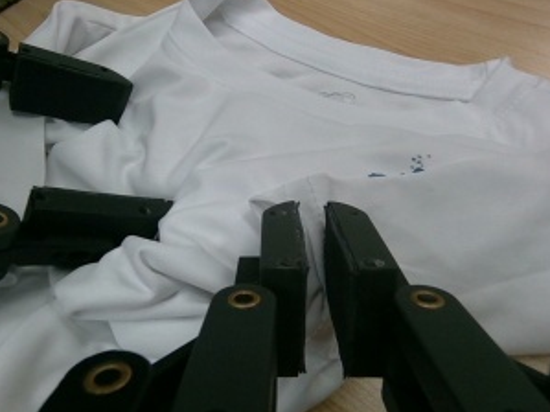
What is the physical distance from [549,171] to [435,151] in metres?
0.03

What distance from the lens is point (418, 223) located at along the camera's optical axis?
0.10m

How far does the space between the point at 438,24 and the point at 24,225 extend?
190 millimetres

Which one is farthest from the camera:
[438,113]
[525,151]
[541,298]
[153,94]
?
[153,94]

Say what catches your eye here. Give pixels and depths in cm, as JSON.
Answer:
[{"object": "white shirt", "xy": [462, 219], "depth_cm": 9.8}]

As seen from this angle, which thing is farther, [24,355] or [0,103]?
[0,103]

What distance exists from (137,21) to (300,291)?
6.67 inches

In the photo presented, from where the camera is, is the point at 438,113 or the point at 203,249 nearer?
the point at 203,249

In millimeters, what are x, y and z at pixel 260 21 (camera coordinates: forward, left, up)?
(198, 7, 91)

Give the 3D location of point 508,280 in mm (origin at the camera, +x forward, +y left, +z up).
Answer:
(92, -55, -17)

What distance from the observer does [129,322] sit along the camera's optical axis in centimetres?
9.3

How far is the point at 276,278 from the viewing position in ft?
0.24

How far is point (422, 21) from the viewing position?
19.1 centimetres

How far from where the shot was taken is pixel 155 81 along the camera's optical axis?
16.9 centimetres

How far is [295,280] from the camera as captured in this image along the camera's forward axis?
7.4 centimetres

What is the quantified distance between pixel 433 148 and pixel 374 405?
7.6 cm

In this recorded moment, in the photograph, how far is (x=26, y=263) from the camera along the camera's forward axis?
0.09 m

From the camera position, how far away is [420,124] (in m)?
0.14
